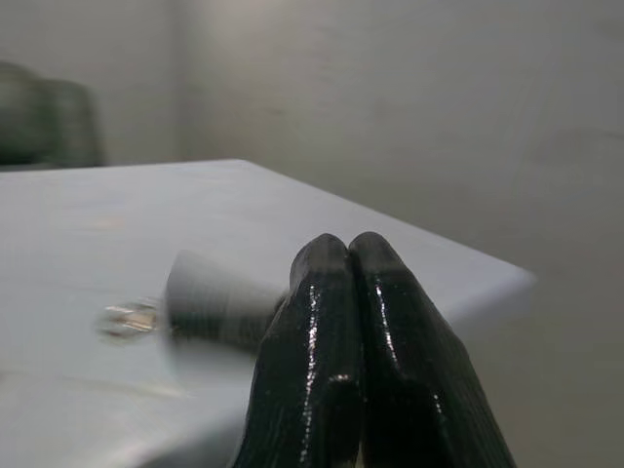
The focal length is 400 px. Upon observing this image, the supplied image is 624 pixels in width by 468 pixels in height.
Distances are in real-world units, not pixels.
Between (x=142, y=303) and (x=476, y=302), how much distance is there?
11.85 inches

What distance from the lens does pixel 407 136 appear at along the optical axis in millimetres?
781

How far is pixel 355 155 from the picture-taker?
2.860 feet

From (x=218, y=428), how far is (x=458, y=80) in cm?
73.2

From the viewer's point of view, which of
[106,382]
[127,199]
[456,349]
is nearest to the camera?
[456,349]

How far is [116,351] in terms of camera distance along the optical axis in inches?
10.88

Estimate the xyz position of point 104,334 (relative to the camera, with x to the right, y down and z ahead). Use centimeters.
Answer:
(-15.3, 7.8, 29.4)

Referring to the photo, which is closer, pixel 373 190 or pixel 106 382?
pixel 106 382

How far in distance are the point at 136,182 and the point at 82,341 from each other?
1.927 feet

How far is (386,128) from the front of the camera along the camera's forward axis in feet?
2.63

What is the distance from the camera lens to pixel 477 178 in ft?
2.51

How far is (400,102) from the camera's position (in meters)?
0.78

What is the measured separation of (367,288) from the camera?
0.07 metres

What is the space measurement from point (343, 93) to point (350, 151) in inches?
4.97

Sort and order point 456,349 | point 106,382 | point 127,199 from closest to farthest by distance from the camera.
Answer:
point 456,349 < point 106,382 < point 127,199

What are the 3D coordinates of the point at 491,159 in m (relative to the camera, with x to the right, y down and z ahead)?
(0.344, -0.133, 0.760)

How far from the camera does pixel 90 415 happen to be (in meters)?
0.23

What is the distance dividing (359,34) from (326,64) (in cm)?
11.1

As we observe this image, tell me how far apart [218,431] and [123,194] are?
0.65 m

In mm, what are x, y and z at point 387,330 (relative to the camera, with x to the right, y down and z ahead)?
(12, 16, 64)

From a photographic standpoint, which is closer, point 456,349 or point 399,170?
point 456,349

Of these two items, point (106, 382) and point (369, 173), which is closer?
point (106, 382)

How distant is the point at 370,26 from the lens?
0.79 m
